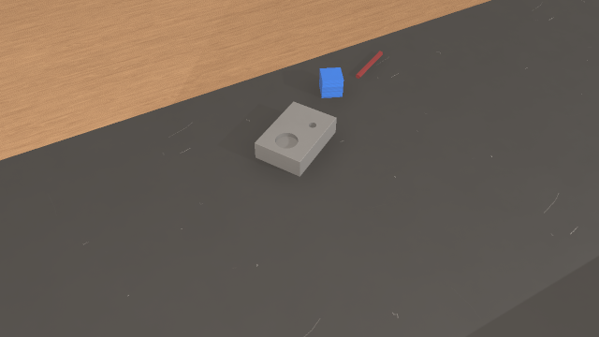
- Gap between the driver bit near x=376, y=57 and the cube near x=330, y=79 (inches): 1.2
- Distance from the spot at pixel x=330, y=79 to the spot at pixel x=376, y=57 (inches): 4.7
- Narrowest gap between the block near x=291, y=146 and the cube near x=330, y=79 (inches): 2.2
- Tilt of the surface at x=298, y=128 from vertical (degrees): 90
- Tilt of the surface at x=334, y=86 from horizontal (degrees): 90
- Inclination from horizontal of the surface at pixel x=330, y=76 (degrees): 2
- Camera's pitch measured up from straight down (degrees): 44
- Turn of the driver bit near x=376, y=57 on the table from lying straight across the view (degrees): 56
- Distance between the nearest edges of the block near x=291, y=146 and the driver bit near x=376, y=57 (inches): 4.9
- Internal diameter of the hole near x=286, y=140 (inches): 1.2
